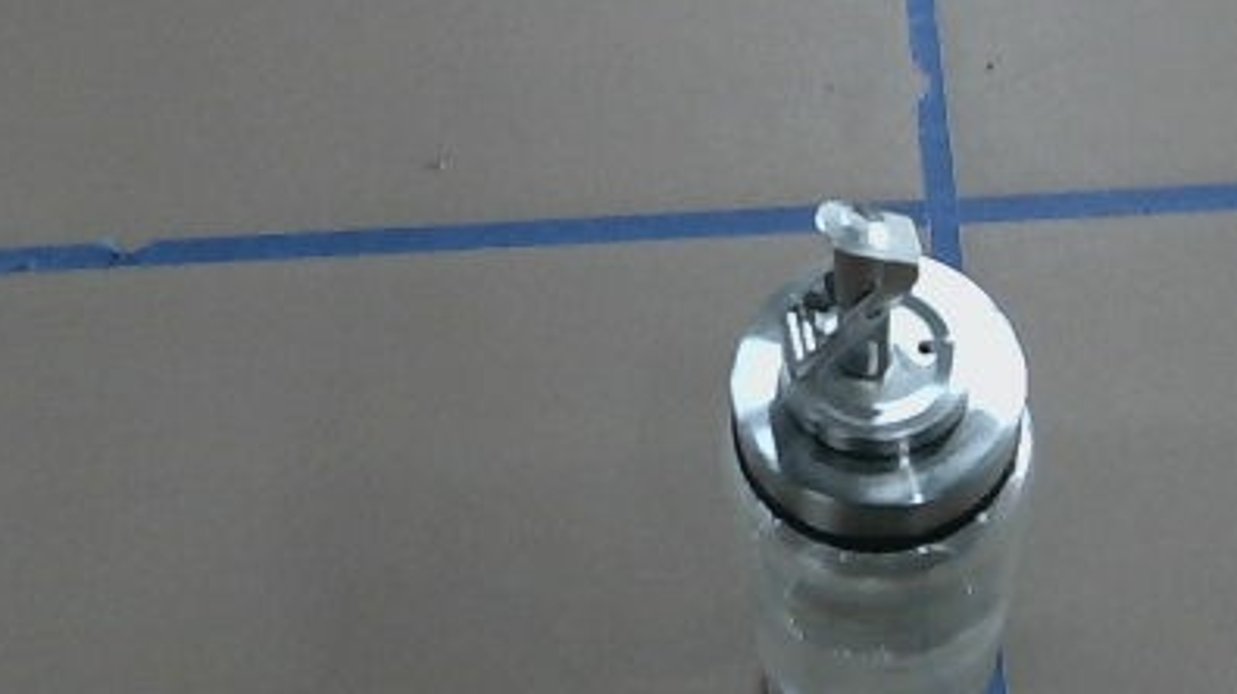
Input: Estimate the camera's range to the metal cap. No need to be exact.
Output: About 226 millimeters.
Input: Planning a pinch grasp: is the metal cap narrower than the 100 millimeters finger gap? Reply YES or NO.
Output: YES.
